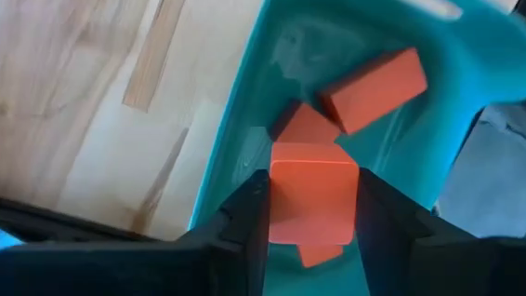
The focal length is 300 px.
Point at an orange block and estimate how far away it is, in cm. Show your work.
Location: (387, 83)
Edge pixels: (332, 115), (421, 65)
Size in the image = √((421 - 332)² + (115 - 65)²) = 102 px
Actual size ≈ 6.4 cm
Distance = focal length × actual size / size in the image = 300 × 6.4 / 102 = 18.8 cm
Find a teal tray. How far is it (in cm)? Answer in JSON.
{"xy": [332, 21], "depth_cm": 19.9}
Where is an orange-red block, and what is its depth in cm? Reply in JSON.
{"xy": [315, 254], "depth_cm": 21.7}
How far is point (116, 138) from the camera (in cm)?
19.6
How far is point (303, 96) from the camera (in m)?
0.208
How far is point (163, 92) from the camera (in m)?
0.195
